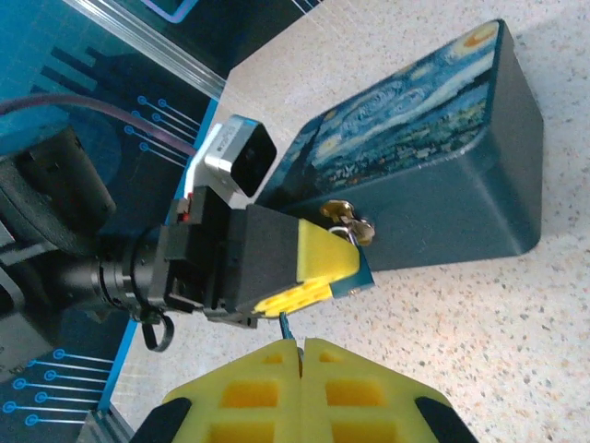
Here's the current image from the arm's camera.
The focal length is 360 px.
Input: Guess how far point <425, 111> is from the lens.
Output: 0.197 m.
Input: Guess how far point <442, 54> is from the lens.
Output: 0.228 m.
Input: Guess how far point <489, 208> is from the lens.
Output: 0.169 m.
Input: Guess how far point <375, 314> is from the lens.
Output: 0.285 m.
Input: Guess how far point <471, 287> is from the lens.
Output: 0.238 m.
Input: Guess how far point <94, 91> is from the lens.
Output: 0.709 m.
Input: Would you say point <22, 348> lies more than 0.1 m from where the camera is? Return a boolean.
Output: true
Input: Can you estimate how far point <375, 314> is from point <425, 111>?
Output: My estimate is 0.159 m.
